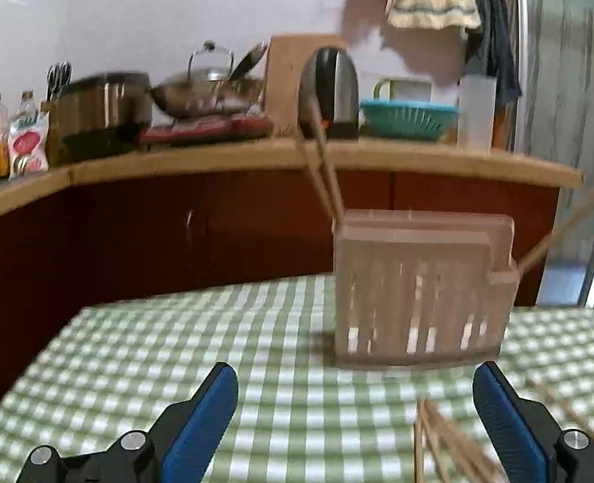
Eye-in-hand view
In this photo, of the green-checked desk at pixel (270, 365) and the spot at (569, 49), the one closer to the camera is the green-checked desk at pixel (270, 365).
distance from the spot at (367, 264) to the green-checked desk at pixel (270, 365) is roughly 0.15 meters
The z-distance from the camera to the spot at (367, 264) is 0.30 meters.
The image puts the spot at (146, 165) at a depth of 0.68 meters.
Comparing the spot at (89, 101) and the spot at (522, 202), the more distant object is the spot at (89, 101).
From where the picture was taken, the spot at (328, 482) is about 0.22 meters away.
From the lens, the spot at (450, 136) is about 1.05 meters away.
